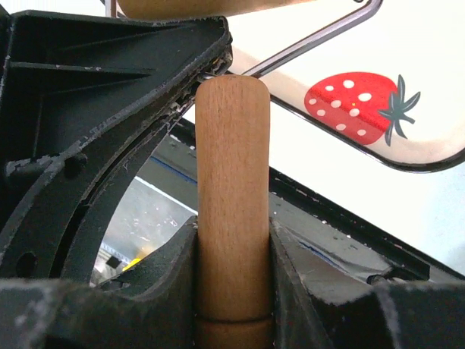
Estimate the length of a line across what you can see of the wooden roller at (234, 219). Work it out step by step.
Actual size ≈ 2.3 cm
Endpoints: (199, 219), (268, 219)
Size in the image = 268 − 199 = 69 px
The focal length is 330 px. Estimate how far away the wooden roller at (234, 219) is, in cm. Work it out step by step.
Depth = focal length × actual size ÷ size in the image = 330 × 2.3 ÷ 69 = 11.0 cm
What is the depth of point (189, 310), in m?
0.092
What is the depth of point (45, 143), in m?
0.117
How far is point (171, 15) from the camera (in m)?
0.131
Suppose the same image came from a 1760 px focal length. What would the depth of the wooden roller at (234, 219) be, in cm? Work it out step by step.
Depth = focal length × actual size ÷ size in the image = 1760 × 2.3 ÷ 69 = 58.7 cm
